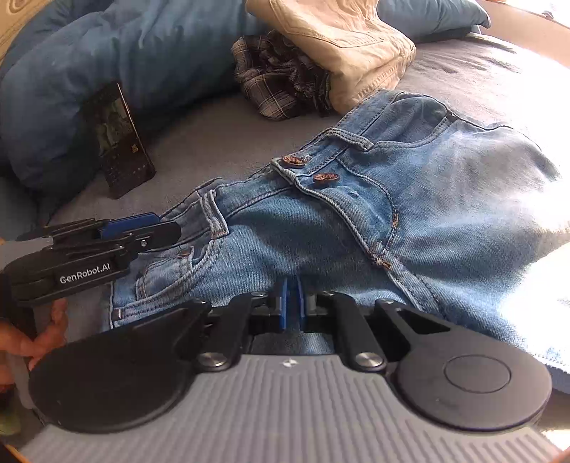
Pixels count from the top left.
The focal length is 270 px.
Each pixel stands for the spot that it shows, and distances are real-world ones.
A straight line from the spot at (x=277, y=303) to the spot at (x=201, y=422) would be 2.5 in long.
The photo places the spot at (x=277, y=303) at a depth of 3.8 in.
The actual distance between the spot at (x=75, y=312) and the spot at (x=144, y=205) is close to 5.7 in.
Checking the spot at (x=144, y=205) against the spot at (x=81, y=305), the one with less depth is the spot at (x=81, y=305).
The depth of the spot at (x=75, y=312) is 7.3 in.
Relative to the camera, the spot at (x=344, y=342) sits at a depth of 2.5 in.
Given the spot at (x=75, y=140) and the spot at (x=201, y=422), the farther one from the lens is the spot at (x=75, y=140).
